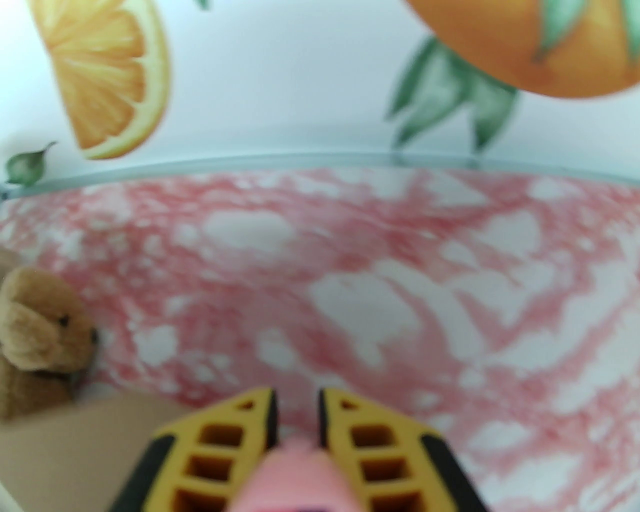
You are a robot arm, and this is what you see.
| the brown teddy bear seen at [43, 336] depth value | 19.3 cm |
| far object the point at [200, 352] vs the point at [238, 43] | the point at [200, 352] |
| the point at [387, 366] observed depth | 22.2 cm |
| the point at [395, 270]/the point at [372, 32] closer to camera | the point at [372, 32] |
